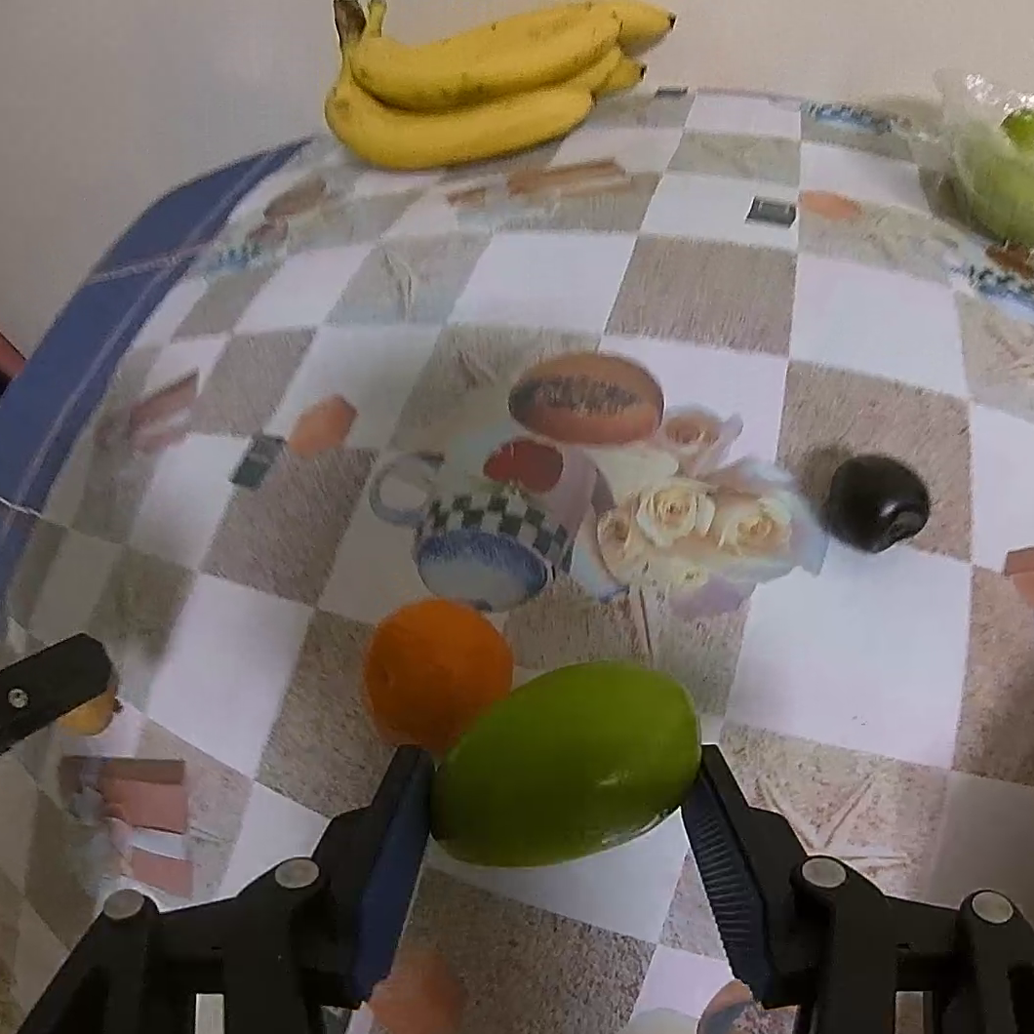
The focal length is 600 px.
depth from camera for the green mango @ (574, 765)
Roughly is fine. 10 centimetres
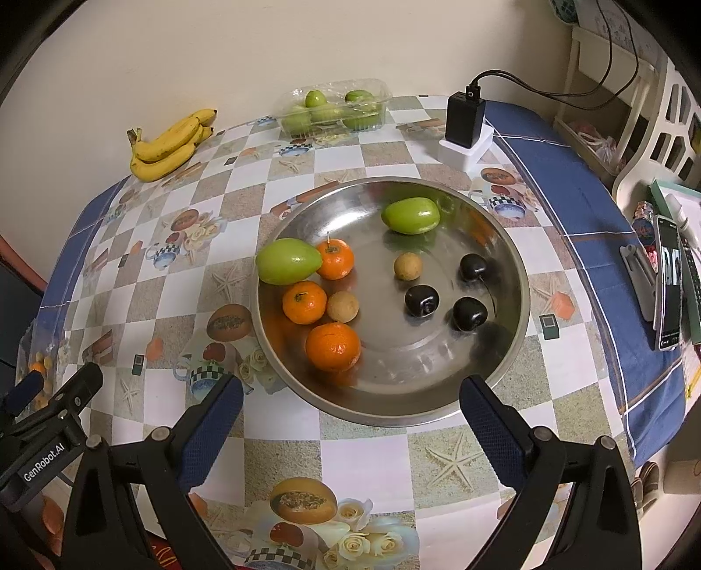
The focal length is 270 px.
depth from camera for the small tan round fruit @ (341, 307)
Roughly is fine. 21 centimetres
